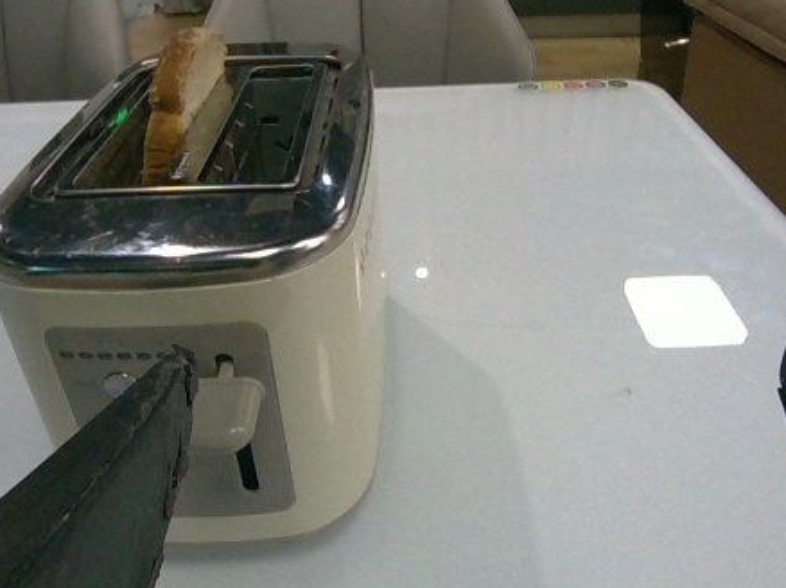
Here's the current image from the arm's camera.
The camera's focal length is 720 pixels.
In the left-right direction, the bread at [185, 101] is displaced from the claw by 11.0 centimeters to the left.
In this image, the depth of the bread at [185, 101] is roughly 33.6 centimeters.
